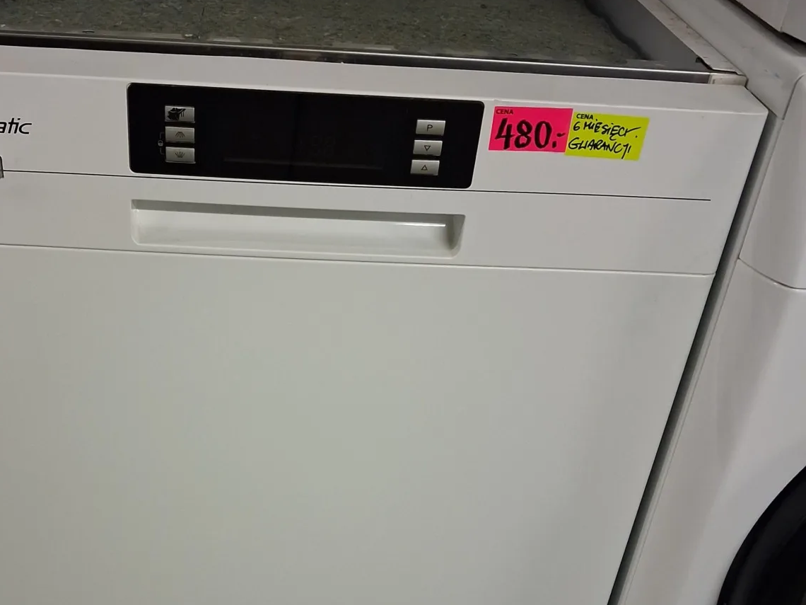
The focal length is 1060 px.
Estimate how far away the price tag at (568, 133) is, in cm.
68.5
